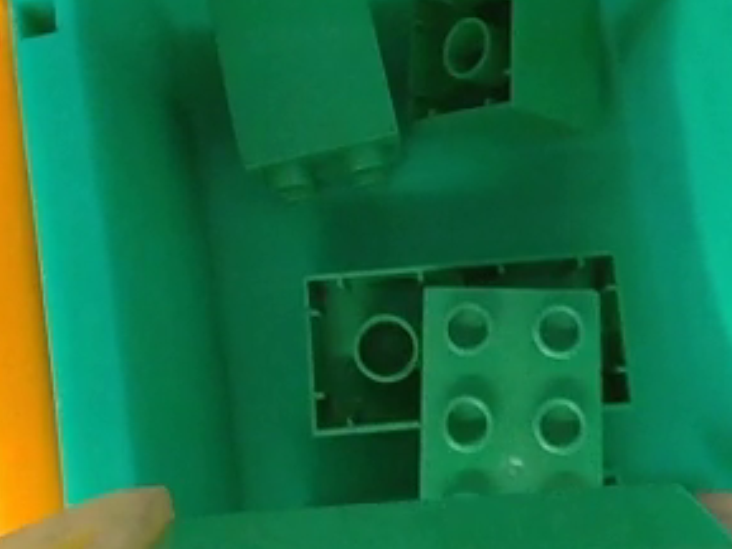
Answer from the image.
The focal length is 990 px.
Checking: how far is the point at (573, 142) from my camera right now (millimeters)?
It's 216 mm away.

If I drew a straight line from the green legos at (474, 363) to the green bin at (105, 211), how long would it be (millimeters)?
It's about 69 mm.

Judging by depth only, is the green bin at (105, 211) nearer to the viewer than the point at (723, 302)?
Yes

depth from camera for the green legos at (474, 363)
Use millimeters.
Depth: 177 mm.

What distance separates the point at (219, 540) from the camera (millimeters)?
Looks like 78 mm.

